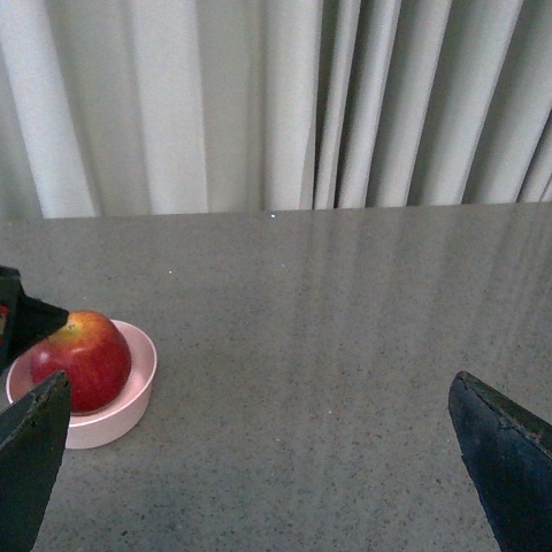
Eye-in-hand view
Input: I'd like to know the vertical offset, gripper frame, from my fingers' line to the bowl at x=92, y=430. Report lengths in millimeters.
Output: down 208
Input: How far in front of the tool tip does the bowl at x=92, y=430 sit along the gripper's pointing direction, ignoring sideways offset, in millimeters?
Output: 172
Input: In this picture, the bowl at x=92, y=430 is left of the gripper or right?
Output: left
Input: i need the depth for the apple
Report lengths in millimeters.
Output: 358
